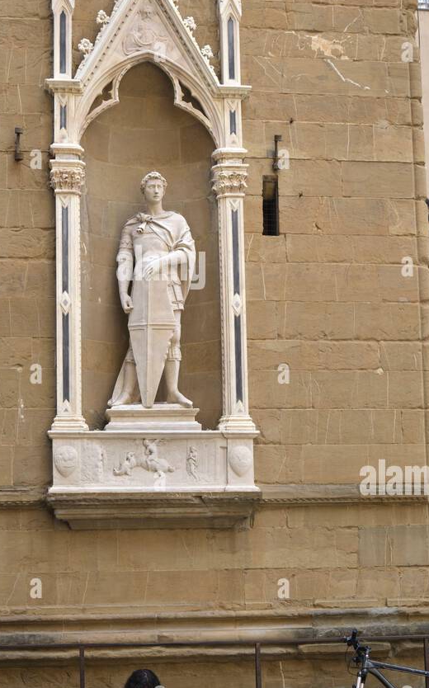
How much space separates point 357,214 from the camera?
12906 millimetres

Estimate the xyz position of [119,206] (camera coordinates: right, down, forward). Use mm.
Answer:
(-963, -1389, 12920)

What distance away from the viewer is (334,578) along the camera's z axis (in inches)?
486

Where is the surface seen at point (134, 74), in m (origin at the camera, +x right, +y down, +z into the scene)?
(-0.81, -2.72, 12.88)

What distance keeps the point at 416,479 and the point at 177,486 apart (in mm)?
2367

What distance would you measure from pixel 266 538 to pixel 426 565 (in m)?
1.61

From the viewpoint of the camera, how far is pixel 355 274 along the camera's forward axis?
504 inches

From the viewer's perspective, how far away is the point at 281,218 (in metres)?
12.8

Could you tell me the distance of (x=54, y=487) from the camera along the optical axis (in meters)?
11.8

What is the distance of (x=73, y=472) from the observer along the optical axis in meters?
11.9

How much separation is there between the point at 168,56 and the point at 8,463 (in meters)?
4.30

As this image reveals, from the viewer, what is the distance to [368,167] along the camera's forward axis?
13.0 metres

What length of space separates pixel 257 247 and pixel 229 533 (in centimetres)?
279

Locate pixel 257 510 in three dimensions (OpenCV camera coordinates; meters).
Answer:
(0.41, 1.58, 12.26)

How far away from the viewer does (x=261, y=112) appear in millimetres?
12874

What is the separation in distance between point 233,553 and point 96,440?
1.67 meters

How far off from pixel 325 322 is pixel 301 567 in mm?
2380

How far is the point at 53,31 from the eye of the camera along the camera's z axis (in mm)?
12484
